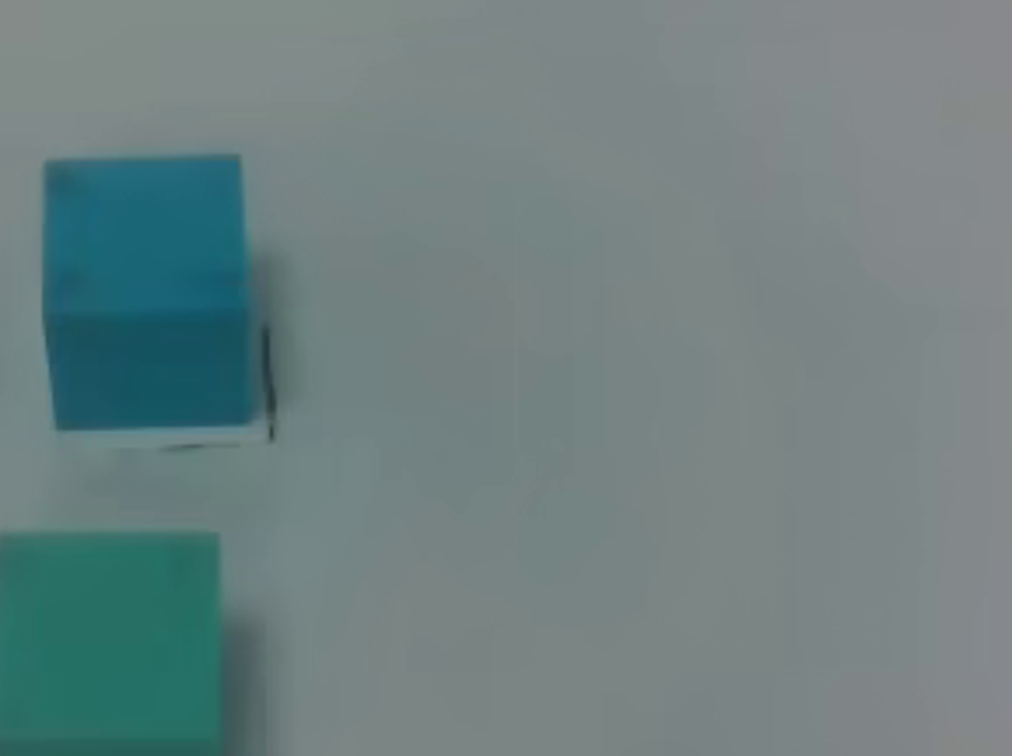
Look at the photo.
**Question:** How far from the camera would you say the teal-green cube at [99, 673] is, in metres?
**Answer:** 0.36

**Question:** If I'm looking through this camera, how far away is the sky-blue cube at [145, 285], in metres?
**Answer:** 0.41

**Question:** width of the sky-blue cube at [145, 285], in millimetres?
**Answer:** 40

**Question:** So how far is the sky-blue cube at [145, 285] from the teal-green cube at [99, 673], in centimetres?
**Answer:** 8

